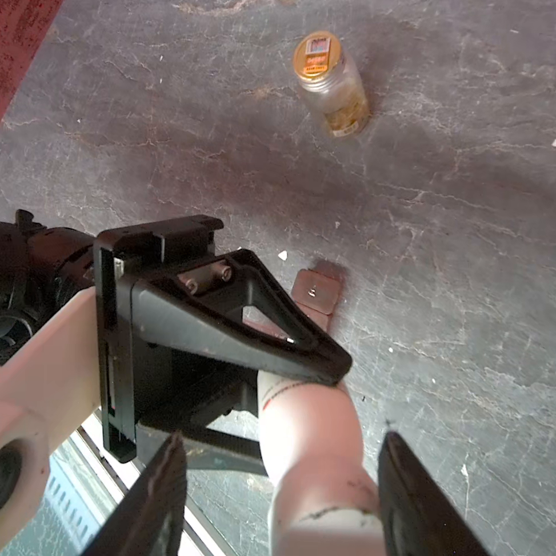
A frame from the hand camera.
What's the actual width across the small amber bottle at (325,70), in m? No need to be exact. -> around 0.05 metres
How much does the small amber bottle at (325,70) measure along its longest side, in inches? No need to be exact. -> around 4 inches
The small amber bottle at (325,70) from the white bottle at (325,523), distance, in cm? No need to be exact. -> around 26 centimetres
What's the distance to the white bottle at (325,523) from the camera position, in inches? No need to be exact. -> around 3 inches
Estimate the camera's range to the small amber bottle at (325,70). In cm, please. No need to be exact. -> around 28 centimetres
